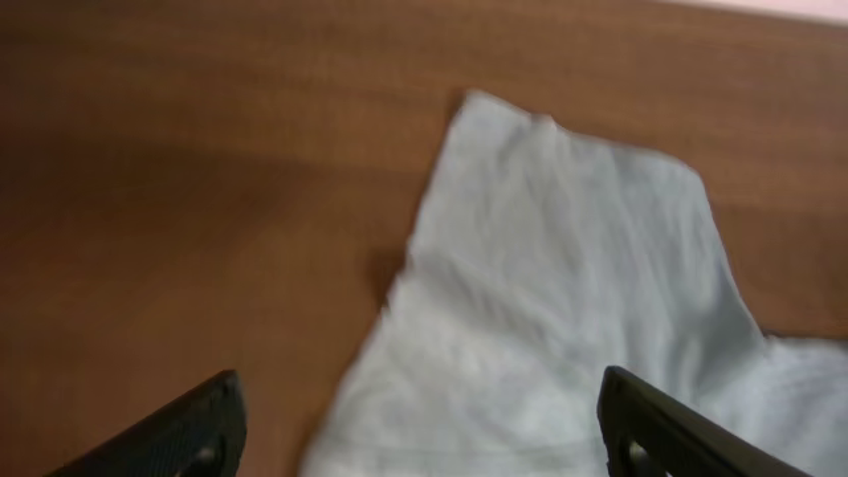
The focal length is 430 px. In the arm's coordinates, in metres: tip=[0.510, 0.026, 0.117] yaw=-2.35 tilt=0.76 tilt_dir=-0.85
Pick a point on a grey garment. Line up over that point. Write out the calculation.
Grey garment: pixel (563, 282)
Where the gripper would land: (404, 381)
Offset right in the picture ≈ 0.084 m
Offset up in the picture ≈ 0.052 m
Picture right, in the arm's axes = (cos(yaw), sin(yaw)) = (cos(-2.35), sin(-2.35)) = (-0.703, -0.711)
Picture up, in the arm's axes = (-sin(yaw), cos(yaw)) = (0.711, -0.703)
Move = offset right × picture right + offset up × picture up = 0.084 × (-0.703, -0.711) + 0.052 × (0.711, -0.703) = (-0.022, -0.096) m
Goal = tip + move = (0.510, 0.026) + (-0.022, -0.096) = (0.488, -0.070) m
Length of the move = √((-0.022)² + (-0.096)²) = 0.098 m
Already lined up (within 0.02 m)? 0.098 ≥ 0.02, so no
